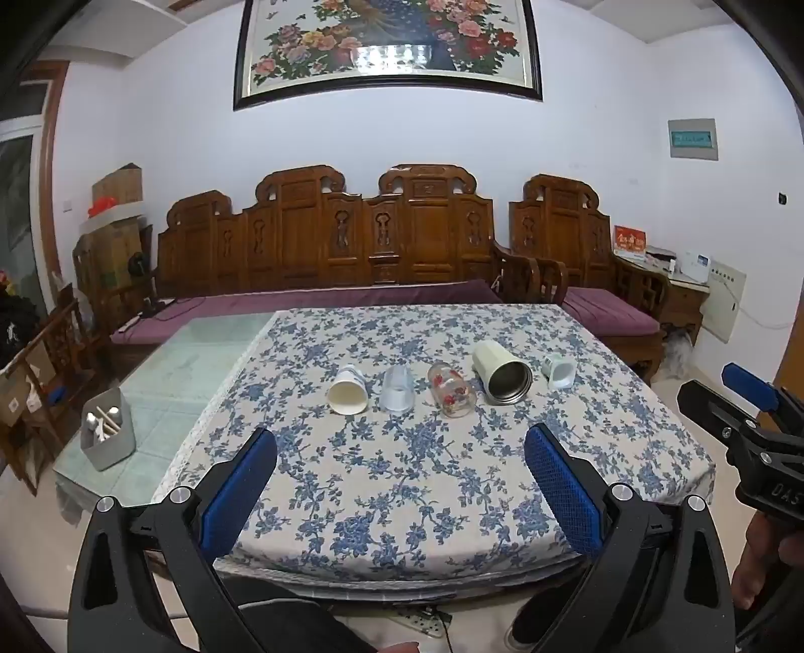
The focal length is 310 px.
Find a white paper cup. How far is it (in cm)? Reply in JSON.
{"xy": [348, 391], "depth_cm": 52.3}
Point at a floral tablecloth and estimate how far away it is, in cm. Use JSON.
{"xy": [402, 477], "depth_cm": 40.8}
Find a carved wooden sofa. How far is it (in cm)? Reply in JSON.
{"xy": [327, 241], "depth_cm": 157.0}
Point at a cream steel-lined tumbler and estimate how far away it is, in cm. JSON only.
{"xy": [503, 372], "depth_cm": 56.4}
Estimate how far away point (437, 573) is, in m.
0.309
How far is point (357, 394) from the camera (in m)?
0.526
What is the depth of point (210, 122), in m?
1.270
